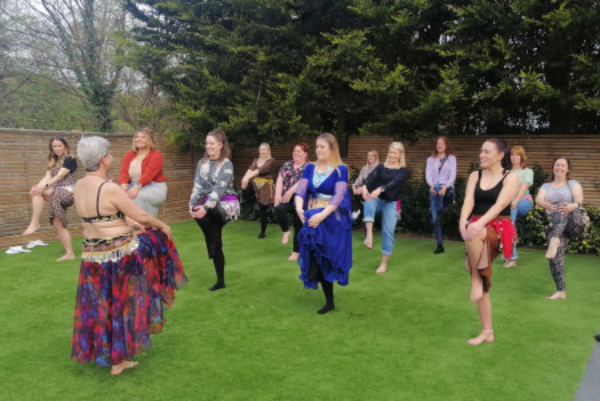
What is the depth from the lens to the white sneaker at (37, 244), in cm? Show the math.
Opposite edges: (26, 248), (48, 244)
Physical span across the line of sight ≈ 38.5 cm
Span in pixels = √((48 - 26)² + (248 - 244)²) = 22 px
Focal length ≈ 470 px
Depth = focal length · physical span / span in pixels = 470 · 38.5 / 22 = 822.5 cm
